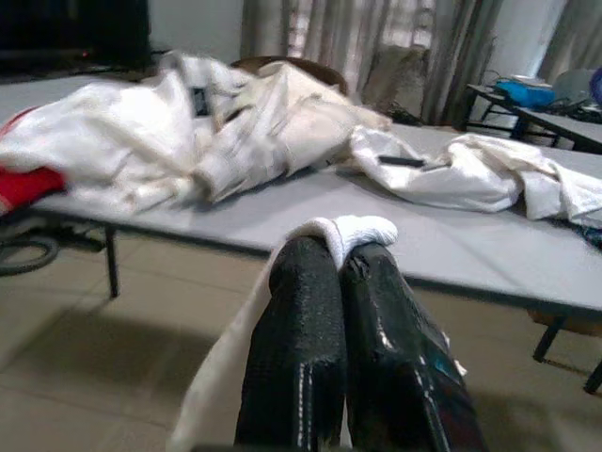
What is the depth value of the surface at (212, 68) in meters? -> 0.508
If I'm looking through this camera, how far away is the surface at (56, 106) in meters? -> 0.384
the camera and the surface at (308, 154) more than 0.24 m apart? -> Yes.
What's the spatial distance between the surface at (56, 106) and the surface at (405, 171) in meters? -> 0.399
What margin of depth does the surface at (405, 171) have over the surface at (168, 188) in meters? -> 0.086
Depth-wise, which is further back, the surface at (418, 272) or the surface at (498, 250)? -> surface at (498, 250)
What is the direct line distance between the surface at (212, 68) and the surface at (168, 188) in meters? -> 0.202
